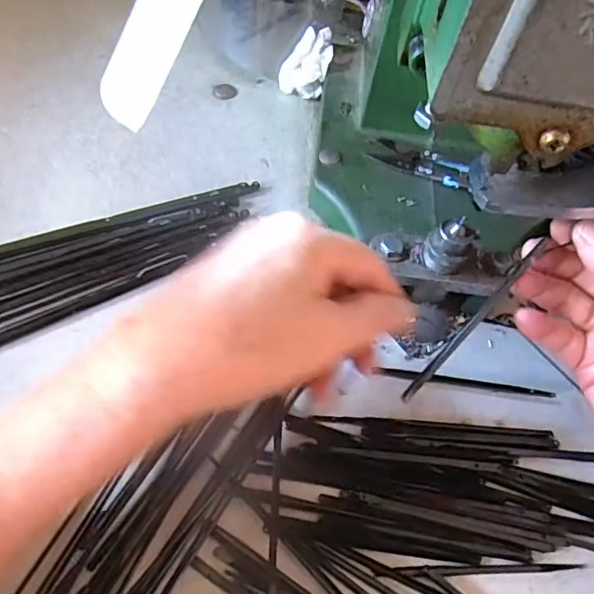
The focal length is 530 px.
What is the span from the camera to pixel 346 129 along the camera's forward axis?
0.35 m

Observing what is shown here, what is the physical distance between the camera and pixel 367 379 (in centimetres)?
28.7

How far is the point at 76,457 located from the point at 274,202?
0.22 meters

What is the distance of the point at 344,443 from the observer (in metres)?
0.27

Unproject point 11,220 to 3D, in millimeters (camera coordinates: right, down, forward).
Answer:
(-171, -46, 319)

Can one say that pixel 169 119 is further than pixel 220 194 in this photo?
Yes

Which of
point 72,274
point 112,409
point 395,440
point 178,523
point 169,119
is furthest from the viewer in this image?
point 169,119

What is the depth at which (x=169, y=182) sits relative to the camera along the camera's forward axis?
34.9cm

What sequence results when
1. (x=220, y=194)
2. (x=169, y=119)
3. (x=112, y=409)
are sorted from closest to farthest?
(x=112, y=409) → (x=220, y=194) → (x=169, y=119)

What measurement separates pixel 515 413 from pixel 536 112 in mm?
171

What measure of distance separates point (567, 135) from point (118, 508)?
238mm

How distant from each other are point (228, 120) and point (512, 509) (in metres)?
0.31

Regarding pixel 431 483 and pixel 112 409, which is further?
pixel 431 483

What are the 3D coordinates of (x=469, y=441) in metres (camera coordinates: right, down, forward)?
(0.089, 0.075, 0.275)

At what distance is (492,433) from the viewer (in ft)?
0.92

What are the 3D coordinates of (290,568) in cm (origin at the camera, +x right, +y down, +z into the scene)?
(-0.3, 11.9, 23.3)

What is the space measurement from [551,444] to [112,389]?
0.23 metres

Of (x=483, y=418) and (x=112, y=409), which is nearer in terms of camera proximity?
(x=112, y=409)

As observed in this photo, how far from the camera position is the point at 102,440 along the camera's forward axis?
0.536 feet

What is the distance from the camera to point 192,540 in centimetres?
23.6

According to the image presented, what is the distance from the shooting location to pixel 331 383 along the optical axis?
28.4 cm

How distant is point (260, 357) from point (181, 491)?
10.7cm

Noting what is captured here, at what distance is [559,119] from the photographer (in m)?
0.18
